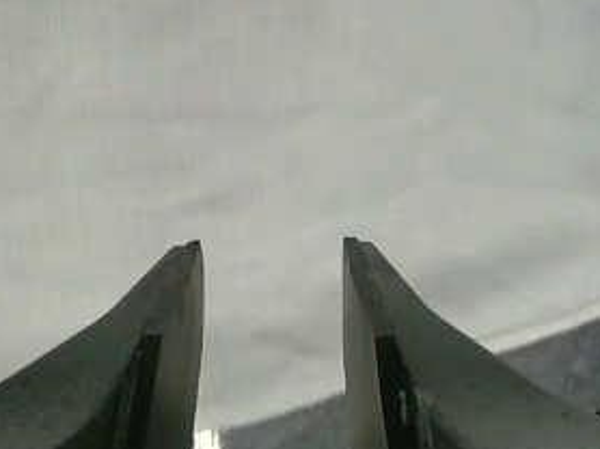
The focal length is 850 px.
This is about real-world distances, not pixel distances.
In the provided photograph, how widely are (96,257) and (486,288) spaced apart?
0.169 meters

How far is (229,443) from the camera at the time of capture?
0.334m

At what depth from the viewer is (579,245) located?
36.4 cm

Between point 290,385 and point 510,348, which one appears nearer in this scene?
point 290,385

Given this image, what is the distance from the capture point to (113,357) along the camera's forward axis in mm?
95

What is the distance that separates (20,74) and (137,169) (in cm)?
4.6

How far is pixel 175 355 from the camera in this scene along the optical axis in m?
0.109

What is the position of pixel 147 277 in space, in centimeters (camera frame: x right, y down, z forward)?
(-2.3, 0.8, 12.8)

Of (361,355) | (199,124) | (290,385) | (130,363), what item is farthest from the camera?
(290,385)

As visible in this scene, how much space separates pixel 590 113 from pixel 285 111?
0.429 ft

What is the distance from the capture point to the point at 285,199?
0.905ft

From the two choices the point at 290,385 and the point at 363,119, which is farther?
the point at 290,385

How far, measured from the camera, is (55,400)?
8.2 centimetres

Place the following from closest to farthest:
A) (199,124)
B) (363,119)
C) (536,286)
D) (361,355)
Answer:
(361,355) < (199,124) < (363,119) < (536,286)

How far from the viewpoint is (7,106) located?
21.6 cm

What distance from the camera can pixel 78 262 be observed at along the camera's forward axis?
25.3cm

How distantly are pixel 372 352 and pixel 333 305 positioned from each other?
21.2 centimetres

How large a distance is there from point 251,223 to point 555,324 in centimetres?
18.2

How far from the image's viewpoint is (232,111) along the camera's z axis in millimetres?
247

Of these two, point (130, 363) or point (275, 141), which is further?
point (275, 141)

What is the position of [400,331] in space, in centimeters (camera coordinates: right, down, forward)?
(1.2, 1.3, 10.5)

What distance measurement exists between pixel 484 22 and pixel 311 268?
102mm

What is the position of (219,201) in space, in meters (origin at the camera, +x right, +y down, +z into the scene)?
(-0.025, -0.007, 0.264)
